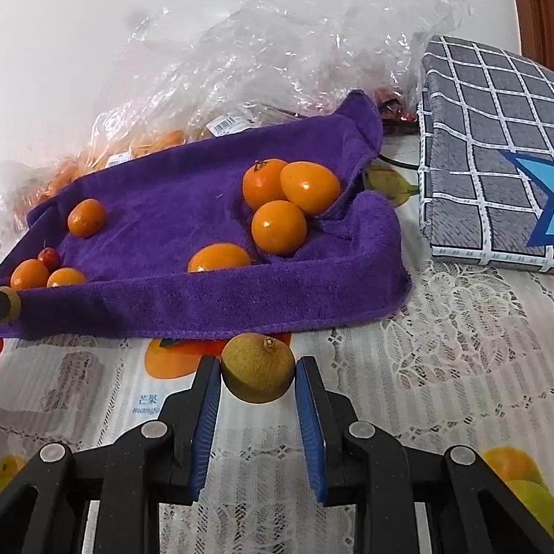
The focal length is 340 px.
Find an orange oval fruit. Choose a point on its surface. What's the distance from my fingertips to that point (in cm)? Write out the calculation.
Where the fingertips would meet: pixel (260, 373), depth ≈ 12.9 cm
Orange oval fruit: pixel (279, 230), depth ≈ 19.4 cm
Ahead = object depth - fingertip depth = 19.4 - 12.9 = 6.5 cm
Right of the fingertips ≈ 1.2 cm
Down from the fingertips ≈ -6.5 cm
Total distance = sqrt(ahead^2 + right^2 + down^2) = sqrt(6.5^2 + 1.2^2 + (-6.5)^2) = 9.3 cm
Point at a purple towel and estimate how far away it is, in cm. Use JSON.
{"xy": [173, 203], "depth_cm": 30.7}
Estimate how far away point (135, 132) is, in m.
0.404
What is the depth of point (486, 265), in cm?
15.9
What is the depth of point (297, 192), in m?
0.202
